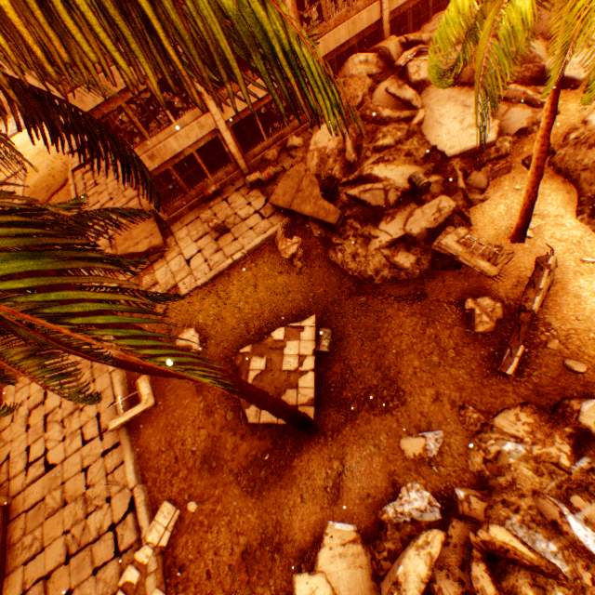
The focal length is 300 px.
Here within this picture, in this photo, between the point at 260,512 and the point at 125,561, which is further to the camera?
the point at 125,561

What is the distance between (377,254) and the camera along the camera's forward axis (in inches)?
452

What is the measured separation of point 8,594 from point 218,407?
339 inches

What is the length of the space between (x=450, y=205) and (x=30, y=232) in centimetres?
1142

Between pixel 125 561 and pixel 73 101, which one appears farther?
pixel 73 101

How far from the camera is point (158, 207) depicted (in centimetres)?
458

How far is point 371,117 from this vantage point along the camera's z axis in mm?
13578

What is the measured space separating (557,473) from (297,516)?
6221mm

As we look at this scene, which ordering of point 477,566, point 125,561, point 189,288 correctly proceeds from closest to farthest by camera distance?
1. point 477,566
2. point 125,561
3. point 189,288

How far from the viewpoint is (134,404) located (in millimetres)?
11906

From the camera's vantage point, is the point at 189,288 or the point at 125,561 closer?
the point at 125,561

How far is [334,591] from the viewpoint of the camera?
6.54m

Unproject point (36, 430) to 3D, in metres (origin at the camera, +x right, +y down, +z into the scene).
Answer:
(-11.01, 5.63, 12.56)

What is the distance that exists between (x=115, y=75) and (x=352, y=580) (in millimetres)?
17583

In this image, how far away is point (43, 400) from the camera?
13352mm

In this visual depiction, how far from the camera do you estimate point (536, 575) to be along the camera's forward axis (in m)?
5.32

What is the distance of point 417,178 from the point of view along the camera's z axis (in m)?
11.6

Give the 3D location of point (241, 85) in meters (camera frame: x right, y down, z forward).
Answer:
(-0.39, -1.47, 2.06)

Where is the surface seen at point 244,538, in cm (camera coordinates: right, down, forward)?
(-148, 668, 823)

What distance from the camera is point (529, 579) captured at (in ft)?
17.4

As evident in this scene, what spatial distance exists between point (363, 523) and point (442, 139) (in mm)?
14239

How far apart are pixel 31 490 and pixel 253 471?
9253 mm

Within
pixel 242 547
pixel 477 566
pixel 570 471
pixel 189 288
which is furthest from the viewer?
pixel 189 288
